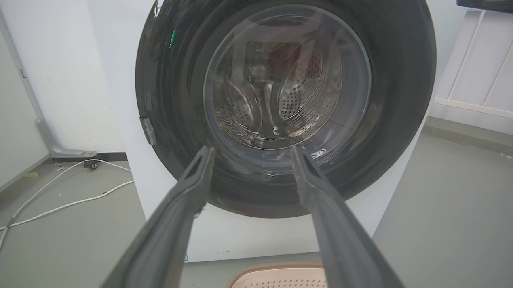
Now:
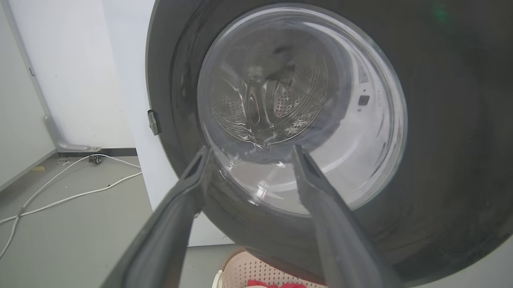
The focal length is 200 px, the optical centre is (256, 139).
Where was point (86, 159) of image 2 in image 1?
[81, 164]
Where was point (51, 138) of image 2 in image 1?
[44, 142]
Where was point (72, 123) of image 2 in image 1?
[67, 126]
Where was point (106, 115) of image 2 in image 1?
[102, 118]
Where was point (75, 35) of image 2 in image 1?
[68, 34]
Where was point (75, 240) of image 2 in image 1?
[67, 254]
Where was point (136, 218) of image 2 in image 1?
[132, 229]
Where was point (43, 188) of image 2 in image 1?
[35, 196]
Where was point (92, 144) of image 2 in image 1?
[87, 148]
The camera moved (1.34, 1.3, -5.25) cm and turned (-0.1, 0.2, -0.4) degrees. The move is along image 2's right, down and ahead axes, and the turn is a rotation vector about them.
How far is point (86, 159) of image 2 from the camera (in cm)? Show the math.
Same point in image 1: (81, 164)
Lens distortion: small
Without the rotation = (81, 164) rotated by (0.1, -0.2, 0.4) degrees = (80, 162)
Parallax in x = 80 - 86 = -6 px, too small to triangulate
Depth by eye ≈ 102.0 cm
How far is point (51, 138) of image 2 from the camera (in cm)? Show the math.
Same point in image 1: (44, 142)
Lens distortion: too large to triangulate
Depth by eye ≈ 94.1 cm
